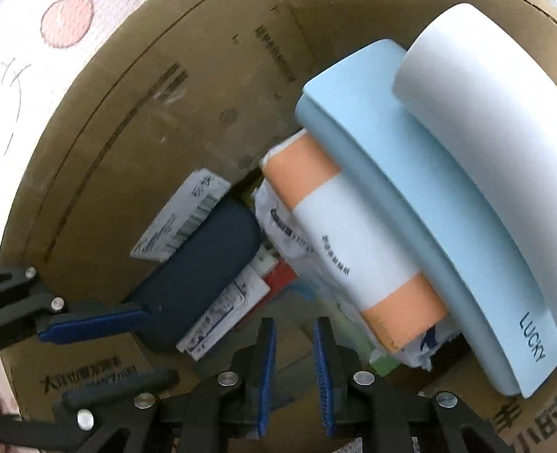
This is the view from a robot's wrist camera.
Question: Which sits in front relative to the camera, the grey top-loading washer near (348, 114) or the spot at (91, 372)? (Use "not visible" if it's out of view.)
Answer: not visible

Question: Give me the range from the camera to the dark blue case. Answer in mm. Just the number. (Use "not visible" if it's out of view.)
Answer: 189

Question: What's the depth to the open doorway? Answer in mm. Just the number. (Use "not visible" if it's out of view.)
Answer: not visible

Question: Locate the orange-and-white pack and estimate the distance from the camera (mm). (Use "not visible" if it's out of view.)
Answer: (358, 246), 106 millimeters

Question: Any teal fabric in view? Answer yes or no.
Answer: no

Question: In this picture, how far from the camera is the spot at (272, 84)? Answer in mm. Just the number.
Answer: 123

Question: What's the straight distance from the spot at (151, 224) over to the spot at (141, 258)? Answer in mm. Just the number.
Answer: 33

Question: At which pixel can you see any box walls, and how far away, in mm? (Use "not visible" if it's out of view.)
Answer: (157, 85), 92 millimeters

